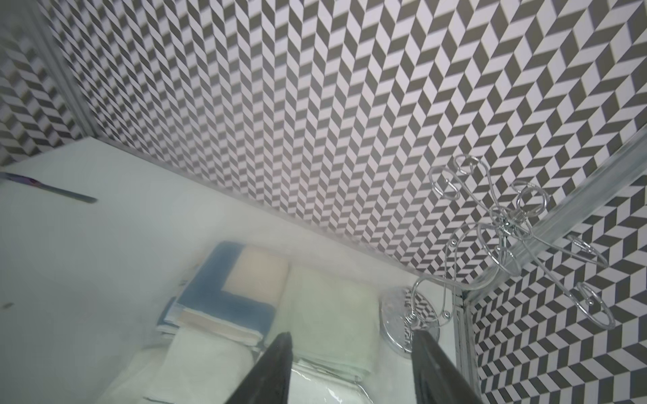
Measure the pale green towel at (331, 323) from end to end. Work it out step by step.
Physical size ≈ 21.2 cm
Opposite edges: (279, 304), (378, 340)
Size in the image = √((378 - 279)² + (340 - 304)²) = 105 px
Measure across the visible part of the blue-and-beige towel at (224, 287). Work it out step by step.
Physical size ≈ 17.8 cm
Opposite edges: (216, 333), (233, 242)
Size in the image = √((233 - 216)² + (333 - 242)²) = 93 px
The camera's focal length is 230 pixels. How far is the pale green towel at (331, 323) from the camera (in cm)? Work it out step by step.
Distance = focal length × physical size / size in the image = 230 × 21.2 / 105 = 46.4 cm
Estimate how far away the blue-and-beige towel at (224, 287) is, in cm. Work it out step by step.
Distance = focal length × physical size / size in the image = 230 × 17.8 / 93 = 44.0 cm
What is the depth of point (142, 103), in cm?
56.1
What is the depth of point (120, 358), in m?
0.351
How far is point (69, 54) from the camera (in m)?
0.537
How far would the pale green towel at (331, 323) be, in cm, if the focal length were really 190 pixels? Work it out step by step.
Distance = focal length × physical size / size in the image = 190 × 21.2 / 105 = 38.4 cm
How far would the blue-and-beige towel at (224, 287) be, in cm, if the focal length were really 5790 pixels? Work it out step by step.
Distance = focal length × physical size / size in the image = 5790 × 17.8 / 93 = 1108.2 cm
